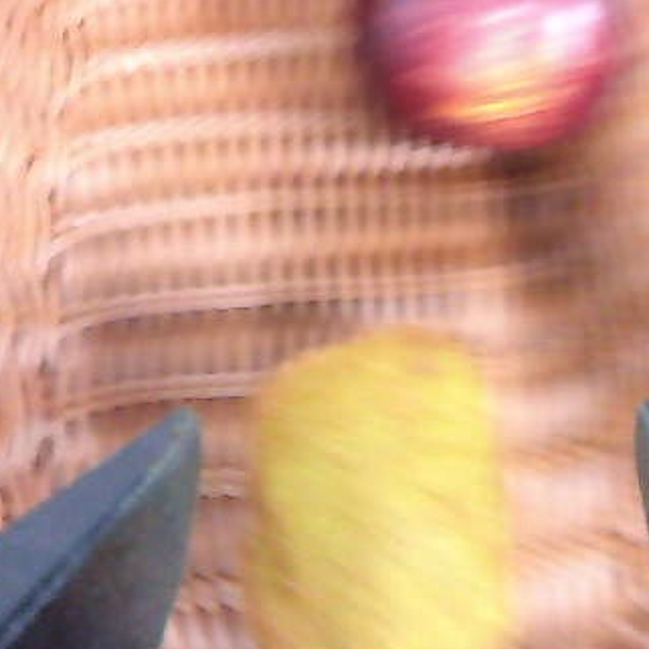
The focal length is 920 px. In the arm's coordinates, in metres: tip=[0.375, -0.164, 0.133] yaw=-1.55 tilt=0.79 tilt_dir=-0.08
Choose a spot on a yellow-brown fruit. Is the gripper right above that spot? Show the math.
Yellow-brown fruit: at (377, 516)
Spot straight below the gripper: (400, 484)
Error right in the picture: about -0.004 m
Error up in the picture: about -0.006 m
Picture right, in the arm's axes = (cos(yaw), sin(yaw)) = (cos(-1.55), sin(-1.55)) = (0.021, -1.000)
Picture up, in the arm's axes = (-sin(yaw), cos(yaw)) = (1.000, 0.021)
Move = error right * picture right + error up * picture up = -0.004 * (0.021, -1.000) + (-0.006) * (1.000, 0.021) = (-0.006, 0.004) m
Goal = tip + move = (0.375, -0.164) + (-0.006, 0.004) = (0.369, -0.160) m
Distance to move = sqrt((-0.006)^2 + 0.004^2) = 0.007 m
Lined up (within 0.02 m)? 0.007 < 0.02, so yes
